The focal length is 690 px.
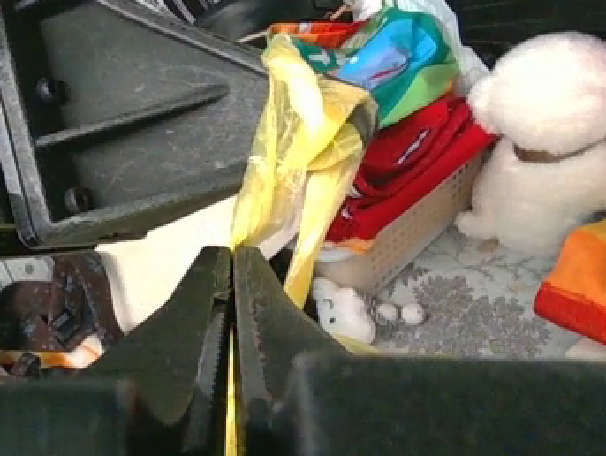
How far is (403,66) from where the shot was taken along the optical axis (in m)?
0.736

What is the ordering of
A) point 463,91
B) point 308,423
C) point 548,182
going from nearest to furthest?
1. point 308,423
2. point 548,182
3. point 463,91

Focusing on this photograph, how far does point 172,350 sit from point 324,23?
717 millimetres

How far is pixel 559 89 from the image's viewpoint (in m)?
0.599

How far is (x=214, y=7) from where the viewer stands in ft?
2.498

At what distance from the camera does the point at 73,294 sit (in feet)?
2.322

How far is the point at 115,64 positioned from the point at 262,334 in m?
0.108

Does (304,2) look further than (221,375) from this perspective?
Yes

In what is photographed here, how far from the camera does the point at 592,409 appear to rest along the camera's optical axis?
3.5cm

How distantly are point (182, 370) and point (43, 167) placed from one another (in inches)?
4.01

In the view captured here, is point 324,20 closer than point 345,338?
No

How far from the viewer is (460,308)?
0.692m

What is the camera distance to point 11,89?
17.0cm

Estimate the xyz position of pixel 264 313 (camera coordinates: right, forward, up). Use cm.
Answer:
(-0.6, 10.3, -1.3)

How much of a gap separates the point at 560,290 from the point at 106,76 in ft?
1.709

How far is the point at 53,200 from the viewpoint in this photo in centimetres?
16.4

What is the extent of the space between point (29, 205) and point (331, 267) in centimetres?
52.6

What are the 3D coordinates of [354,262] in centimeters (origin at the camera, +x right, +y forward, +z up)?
(4.7, 66.3, -3.1)

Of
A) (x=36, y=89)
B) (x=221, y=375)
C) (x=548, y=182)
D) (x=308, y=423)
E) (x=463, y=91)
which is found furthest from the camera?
(x=463, y=91)

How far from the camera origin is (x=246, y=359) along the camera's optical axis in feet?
0.288

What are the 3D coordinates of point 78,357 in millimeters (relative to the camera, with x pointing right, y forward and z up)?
(-230, 695, -133)

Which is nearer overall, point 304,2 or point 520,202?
point 520,202

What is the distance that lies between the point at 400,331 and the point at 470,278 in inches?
3.68
